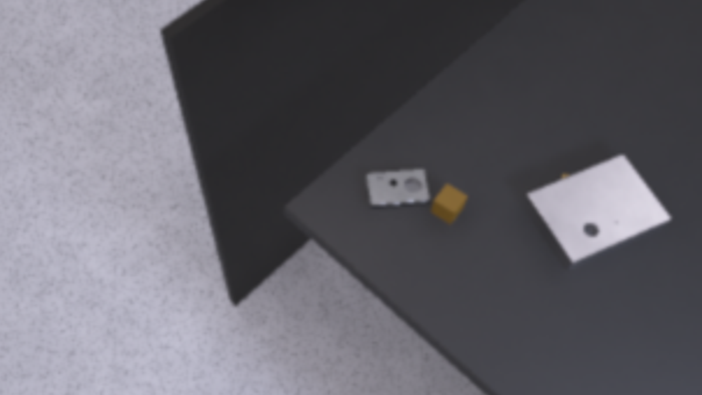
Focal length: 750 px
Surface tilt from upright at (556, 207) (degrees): 89
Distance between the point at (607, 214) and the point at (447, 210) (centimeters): 22.3
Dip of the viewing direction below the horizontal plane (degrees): 60
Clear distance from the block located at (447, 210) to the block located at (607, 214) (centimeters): 8.6
